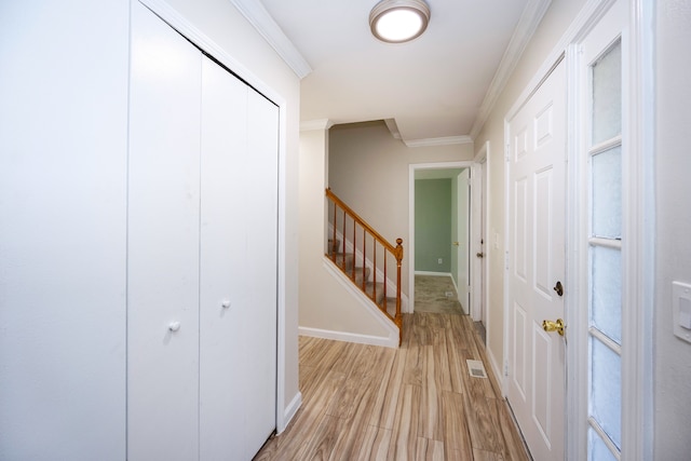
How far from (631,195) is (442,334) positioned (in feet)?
9.03

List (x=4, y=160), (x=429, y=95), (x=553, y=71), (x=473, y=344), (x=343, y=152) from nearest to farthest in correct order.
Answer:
(x=4, y=160) < (x=553, y=71) < (x=429, y=95) < (x=473, y=344) < (x=343, y=152)

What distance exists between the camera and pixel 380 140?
3922 mm

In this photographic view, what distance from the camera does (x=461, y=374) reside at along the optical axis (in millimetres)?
2293

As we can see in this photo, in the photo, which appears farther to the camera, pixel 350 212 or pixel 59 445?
pixel 350 212

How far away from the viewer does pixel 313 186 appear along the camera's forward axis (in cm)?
298

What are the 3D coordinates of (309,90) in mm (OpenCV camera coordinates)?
(-304, -1180, 2266)

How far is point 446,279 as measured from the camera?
20.0ft

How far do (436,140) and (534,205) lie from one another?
7.96 ft

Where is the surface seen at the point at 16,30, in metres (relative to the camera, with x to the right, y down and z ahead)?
(-0.73, -0.44, 0.60)

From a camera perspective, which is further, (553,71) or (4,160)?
(553,71)

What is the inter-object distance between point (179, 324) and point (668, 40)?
1.63 m

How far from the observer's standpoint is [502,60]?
183 centimetres

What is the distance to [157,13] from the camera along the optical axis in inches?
35.2

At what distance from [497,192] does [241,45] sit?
210 cm

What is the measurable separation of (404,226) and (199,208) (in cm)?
309

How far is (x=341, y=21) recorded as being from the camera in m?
1.47

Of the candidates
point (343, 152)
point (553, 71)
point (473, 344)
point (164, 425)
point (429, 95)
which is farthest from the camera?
point (343, 152)

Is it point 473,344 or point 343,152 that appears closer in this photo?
point 473,344

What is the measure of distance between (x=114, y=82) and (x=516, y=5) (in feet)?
5.86

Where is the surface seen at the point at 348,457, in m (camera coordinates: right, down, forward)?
(0.01, 1.24, 1.47)

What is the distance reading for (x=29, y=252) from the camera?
0.62 meters

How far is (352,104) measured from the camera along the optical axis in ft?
8.27
